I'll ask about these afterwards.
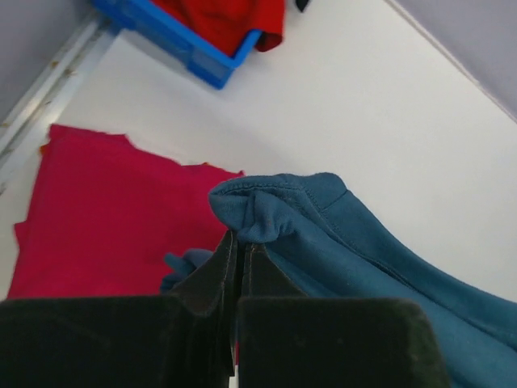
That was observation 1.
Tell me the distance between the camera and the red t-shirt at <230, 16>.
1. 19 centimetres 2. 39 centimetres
2
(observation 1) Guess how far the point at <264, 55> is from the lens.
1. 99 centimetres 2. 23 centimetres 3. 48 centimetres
3
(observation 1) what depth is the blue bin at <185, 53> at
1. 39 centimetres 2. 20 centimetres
1
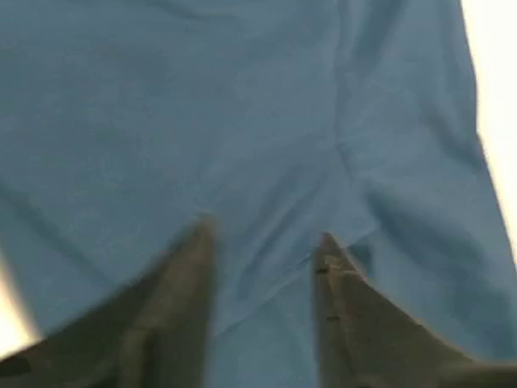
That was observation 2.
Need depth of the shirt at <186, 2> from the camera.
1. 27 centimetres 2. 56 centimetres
1
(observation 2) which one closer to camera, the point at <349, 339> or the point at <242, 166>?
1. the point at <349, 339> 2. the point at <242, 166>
1
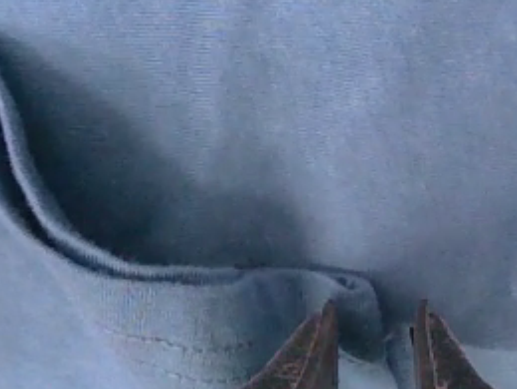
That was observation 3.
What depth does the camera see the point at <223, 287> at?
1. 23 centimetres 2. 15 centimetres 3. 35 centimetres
2
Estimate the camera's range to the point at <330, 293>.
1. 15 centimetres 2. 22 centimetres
1
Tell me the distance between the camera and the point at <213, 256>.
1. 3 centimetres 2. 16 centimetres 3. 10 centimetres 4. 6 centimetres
2
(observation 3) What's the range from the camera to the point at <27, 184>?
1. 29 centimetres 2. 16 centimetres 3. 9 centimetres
2
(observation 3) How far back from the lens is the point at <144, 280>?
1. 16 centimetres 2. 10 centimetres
1
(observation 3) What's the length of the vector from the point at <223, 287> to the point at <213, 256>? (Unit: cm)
1 centimetre
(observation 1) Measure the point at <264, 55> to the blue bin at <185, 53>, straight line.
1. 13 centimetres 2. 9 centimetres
1
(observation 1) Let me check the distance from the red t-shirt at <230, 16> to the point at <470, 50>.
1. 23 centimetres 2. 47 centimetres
2
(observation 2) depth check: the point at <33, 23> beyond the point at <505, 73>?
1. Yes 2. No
2
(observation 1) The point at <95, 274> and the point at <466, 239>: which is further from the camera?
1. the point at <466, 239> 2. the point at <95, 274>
1
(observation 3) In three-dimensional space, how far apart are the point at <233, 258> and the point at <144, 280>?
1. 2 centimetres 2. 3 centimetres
1
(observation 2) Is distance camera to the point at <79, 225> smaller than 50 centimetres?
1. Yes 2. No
1
